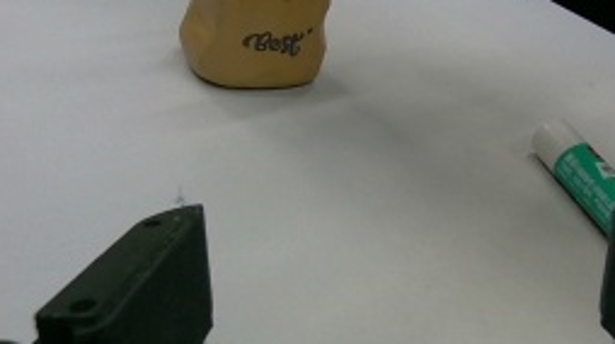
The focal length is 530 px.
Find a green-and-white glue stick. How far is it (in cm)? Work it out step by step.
Location: (584, 175)
Endpoints: (567, 190), (600, 157)
Apparent size = √((600 − 567)² + (190 − 157)²) = 47 px
Actual size ≈ 2.4 cm
Distance from the camera = focal length × actual size / apparent size = 530 × 2.4 / 47 = 27.1 cm
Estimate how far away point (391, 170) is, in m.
0.278
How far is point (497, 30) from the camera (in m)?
0.487
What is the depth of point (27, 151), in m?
0.224
